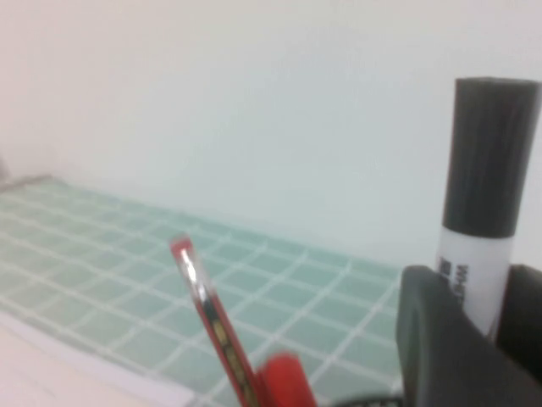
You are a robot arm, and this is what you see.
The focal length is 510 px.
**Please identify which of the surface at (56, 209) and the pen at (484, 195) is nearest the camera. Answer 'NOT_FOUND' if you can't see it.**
pen at (484, 195)

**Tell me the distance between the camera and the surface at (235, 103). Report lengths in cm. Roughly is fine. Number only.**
54

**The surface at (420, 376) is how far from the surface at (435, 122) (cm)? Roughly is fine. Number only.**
36

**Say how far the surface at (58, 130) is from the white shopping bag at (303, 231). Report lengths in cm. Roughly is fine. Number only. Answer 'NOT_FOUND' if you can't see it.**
NOT_FOUND

